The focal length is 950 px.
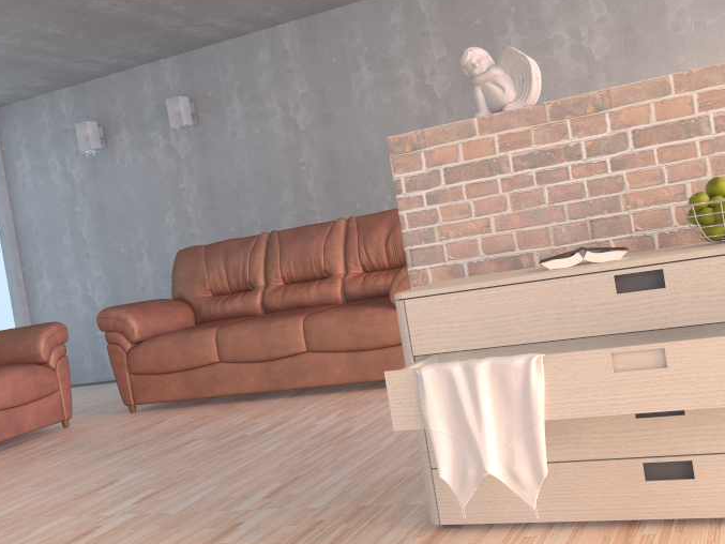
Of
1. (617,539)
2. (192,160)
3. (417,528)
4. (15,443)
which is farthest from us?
(192,160)

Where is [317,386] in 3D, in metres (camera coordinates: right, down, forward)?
(-0.25, 0.62, 5.14)

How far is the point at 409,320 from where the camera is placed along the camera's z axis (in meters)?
2.39

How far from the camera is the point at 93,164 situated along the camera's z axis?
7673mm

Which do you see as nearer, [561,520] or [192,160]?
[561,520]

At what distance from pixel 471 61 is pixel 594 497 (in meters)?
1.29

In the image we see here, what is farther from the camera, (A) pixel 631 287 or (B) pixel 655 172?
(B) pixel 655 172

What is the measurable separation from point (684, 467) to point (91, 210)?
634 cm

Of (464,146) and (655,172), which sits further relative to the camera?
(464,146)

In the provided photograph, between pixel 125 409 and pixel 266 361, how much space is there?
1.18m

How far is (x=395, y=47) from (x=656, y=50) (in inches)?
67.3

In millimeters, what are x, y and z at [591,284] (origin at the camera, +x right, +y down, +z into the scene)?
(522, 29, 2216)

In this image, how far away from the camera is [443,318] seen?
2.35m

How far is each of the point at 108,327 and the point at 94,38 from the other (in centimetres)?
210

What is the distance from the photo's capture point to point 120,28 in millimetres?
6283

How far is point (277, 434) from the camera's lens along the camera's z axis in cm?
416

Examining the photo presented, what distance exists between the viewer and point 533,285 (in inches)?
89.2

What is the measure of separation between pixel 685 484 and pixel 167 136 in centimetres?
589

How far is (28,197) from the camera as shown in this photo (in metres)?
7.96

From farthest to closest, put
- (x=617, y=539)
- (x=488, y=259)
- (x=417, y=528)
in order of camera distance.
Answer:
(x=488, y=259) → (x=417, y=528) → (x=617, y=539)

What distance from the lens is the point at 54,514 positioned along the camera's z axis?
10.6 ft

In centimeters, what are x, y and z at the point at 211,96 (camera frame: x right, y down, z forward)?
(-115, -134, 722)

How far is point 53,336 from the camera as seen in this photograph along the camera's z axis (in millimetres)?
5392
